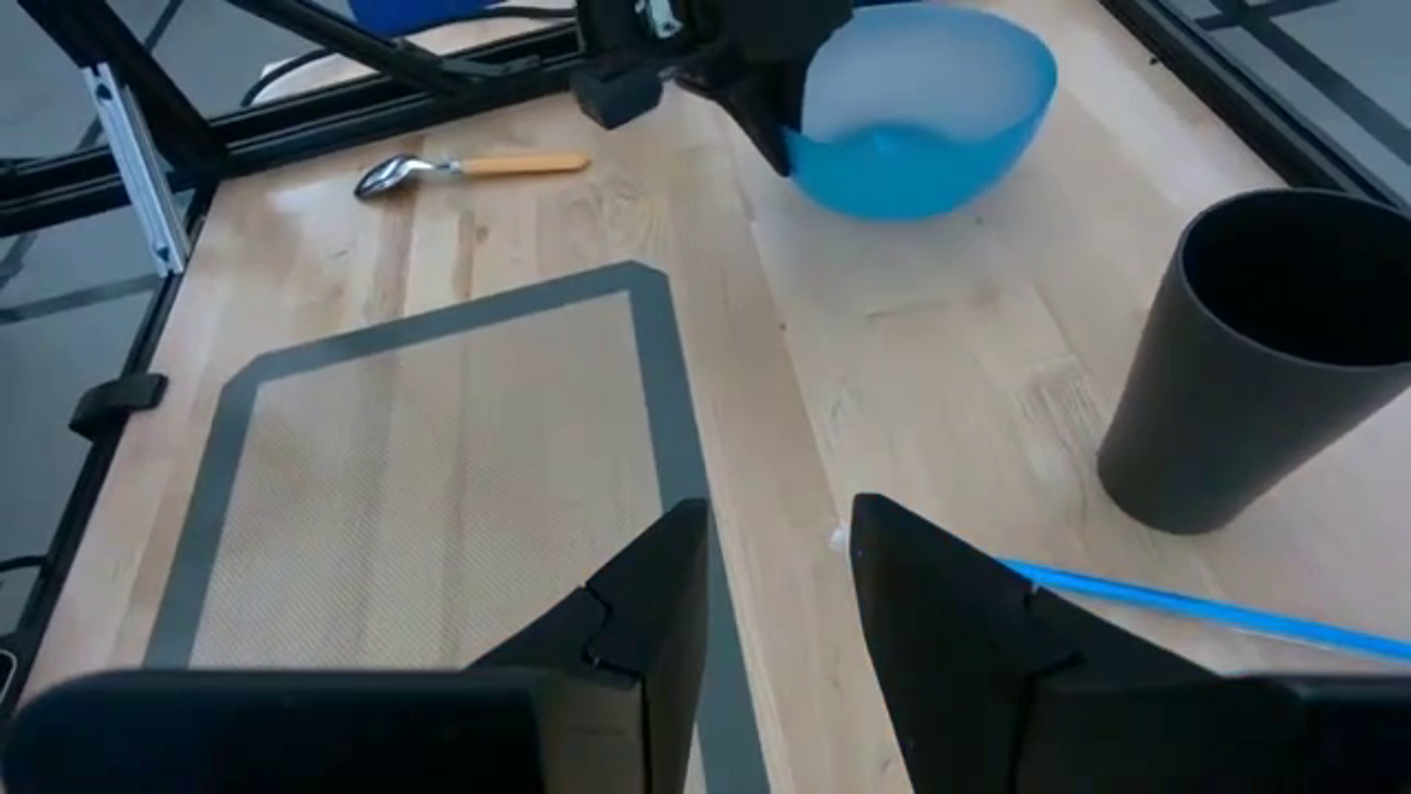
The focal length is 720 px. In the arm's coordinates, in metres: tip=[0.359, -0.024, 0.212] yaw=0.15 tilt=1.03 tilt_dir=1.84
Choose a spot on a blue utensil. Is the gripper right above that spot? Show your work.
Blue utensil: at (1191, 607)
Spot straight below the gripper: (844, 783)
Gap right in the picture ≈ 0.145 m
Gap up in the picture ≈ 0.058 m
Picture right, in the arm's axes = (cos(yaw), sin(yaw)) = (cos(0.15), sin(0.15)) = (0.989, 0.149)
Picture up, in the arm's axes = (-sin(yaw), cos(yaw)) = (-0.149, 0.989)
Move = gap right · picture right + gap up · picture up = 0.145 · (0.989, 0.149) + 0.058 · (-0.149, 0.989) = (0.135, 0.079) m
Goal = tip + move = (0.359, -0.024) + (0.135, 0.079) = (0.494, 0.055) m
Distance to move = √(0.135² + 0.079²) = 0.156 m
Lined up (within 0.02 m)? 0.156 ≥ 0.02, so no
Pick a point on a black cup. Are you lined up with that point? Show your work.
Black cup: at (1268, 365)
Spot straight below the gripper: (844, 783)
Gap right in the picture ≈ 0.138 m
Gap up in the picture ≈ 0.082 m
Picture right, in the arm's axes = (cos(yaw), sin(yaw)) = (cos(0.15), sin(0.15)) = (0.989, 0.149)
Picture up, in the arm's axes = (-sin(yaw), cos(yaw)) = (-0.149, 0.989)
Move = gap right · picture right + gap up · picture up = 0.138 · (0.989, 0.149) + 0.082 · (-0.149, 0.989) = (0.124, 0.102) m
Goal = tip + move = (0.359, -0.024) + (0.124, 0.102) = (0.483, 0.078) m
Distance to move = √(0.124² + 0.102²) = 0.161 m
Lined up (within 0.02 m)? 0.161 ≥ 0.02, so no
